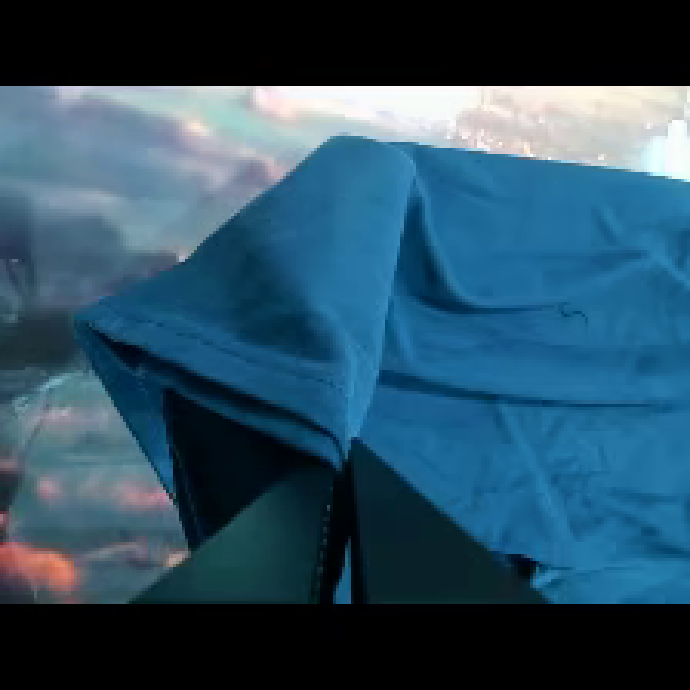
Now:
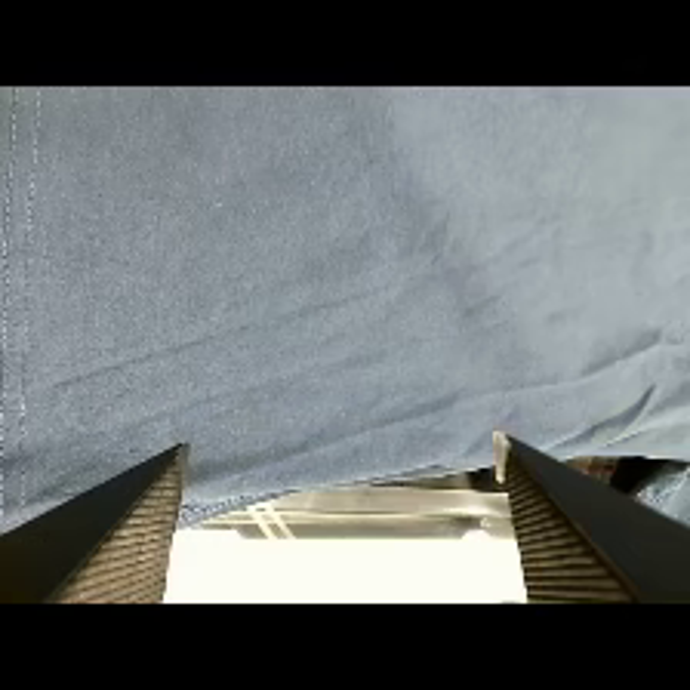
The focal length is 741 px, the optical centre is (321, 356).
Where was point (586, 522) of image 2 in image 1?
on the gripper
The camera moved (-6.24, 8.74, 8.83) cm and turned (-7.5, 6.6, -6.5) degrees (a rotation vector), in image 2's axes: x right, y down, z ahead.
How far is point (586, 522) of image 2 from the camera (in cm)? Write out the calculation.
Match in image 1: it moves with the camera, so can't triangulate
Depth by eye ≈ 9.0 cm
